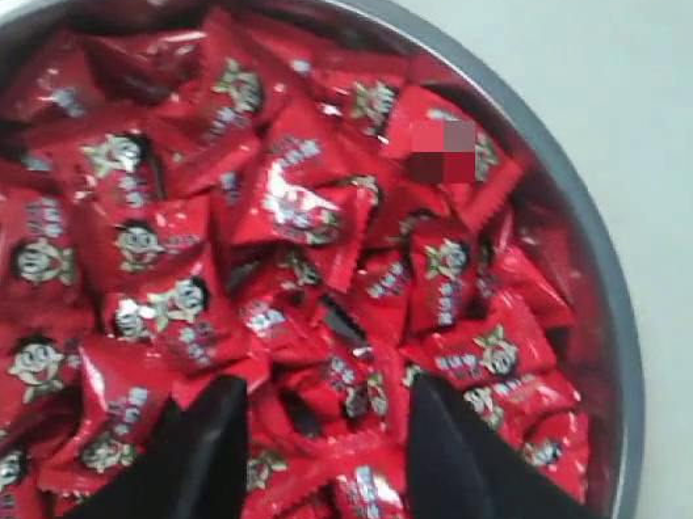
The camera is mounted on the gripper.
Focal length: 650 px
Prompt: What distance is the spot at pixel x=190, y=315 from the camera at? Answer in a sentence.
Response: That's 6.6 in.

Prompt: What is the direct line distance between the spot at pixel x=190, y=315 and the spot at pixel x=299, y=202? Answer in a sentence.
Response: That's roughly 1.7 in.

Prompt: Estimate the distance from the camera to the spot at pixel x=386, y=384. Answer in a sentence.
Response: It's 7.1 in away.

